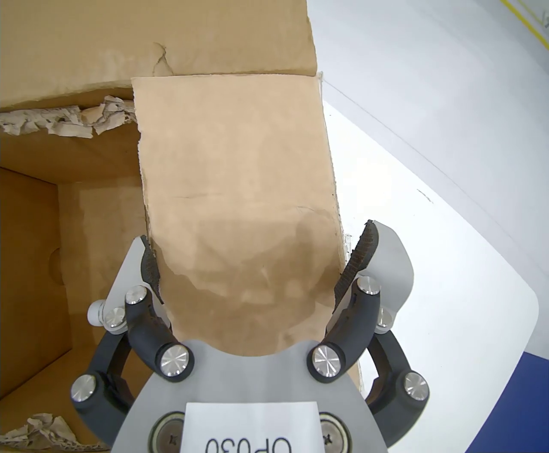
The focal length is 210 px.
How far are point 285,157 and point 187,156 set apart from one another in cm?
6.1

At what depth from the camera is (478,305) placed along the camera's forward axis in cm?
32.4

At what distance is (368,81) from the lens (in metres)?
1.023

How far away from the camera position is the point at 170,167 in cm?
11.0

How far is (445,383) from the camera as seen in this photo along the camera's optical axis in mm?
310

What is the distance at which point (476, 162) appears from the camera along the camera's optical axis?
1.071 meters

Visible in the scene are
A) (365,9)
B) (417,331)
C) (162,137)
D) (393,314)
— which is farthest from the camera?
(365,9)

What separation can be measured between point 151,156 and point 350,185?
28.2 centimetres

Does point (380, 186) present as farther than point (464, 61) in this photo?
No

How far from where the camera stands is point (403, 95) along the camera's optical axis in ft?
3.415

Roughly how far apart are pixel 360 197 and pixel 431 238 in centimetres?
14.4

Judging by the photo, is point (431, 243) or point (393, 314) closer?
point (393, 314)

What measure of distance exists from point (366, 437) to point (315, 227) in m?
0.100

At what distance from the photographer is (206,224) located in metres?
0.130

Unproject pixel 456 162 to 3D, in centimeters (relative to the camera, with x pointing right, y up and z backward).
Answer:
(110.6, 34.5, -105.8)

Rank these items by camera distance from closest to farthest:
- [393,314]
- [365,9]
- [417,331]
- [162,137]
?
[393,314] < [162,137] < [417,331] < [365,9]

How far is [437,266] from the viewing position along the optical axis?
31.9cm

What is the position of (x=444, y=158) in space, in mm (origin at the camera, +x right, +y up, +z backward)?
(1022, 360, -1052)

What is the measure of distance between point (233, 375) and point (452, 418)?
0.515 metres

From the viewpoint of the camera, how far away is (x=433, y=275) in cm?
31.8

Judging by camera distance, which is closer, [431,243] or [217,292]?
[217,292]

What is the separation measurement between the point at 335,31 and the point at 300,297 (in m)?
1.448

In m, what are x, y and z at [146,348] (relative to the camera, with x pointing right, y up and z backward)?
(-0.037, -0.041, -0.068)
